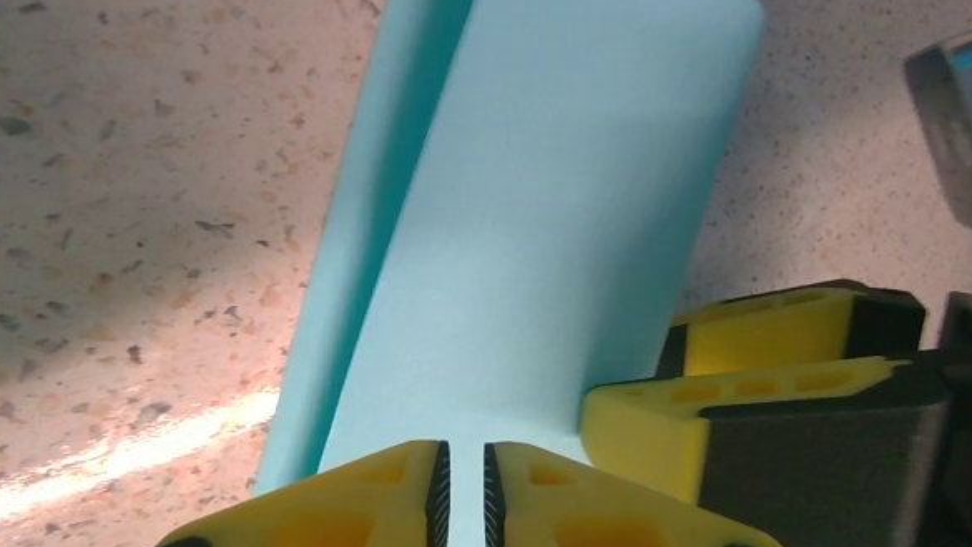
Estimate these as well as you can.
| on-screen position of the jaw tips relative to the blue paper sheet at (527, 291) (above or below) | below |
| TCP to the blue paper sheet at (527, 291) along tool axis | 6 centimeters |
